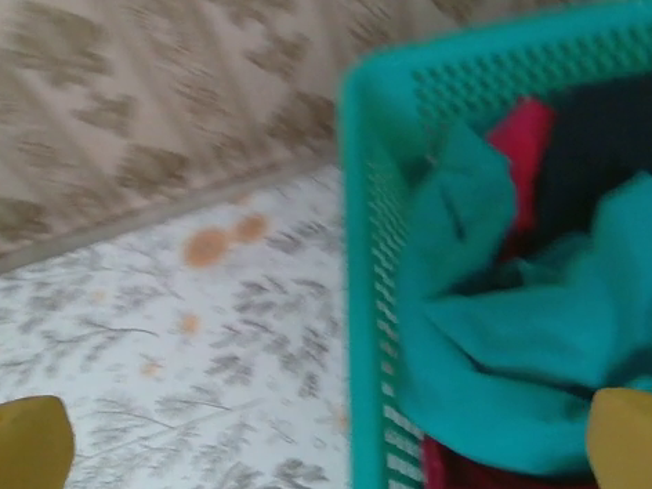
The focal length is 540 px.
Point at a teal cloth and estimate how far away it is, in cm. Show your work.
Pixel: (645, 303)
Edges: (542, 474), (617, 190)
Span in pixels = √((617 - 542)² + (474 - 190)²) = 294 px
Real span ≈ 12.3 cm
Distance = focal length · real span / span in pixels = 540 · 12.3 / 294 = 22.6 cm
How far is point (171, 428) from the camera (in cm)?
35.8
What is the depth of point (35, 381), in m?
0.406
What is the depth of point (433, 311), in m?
0.226
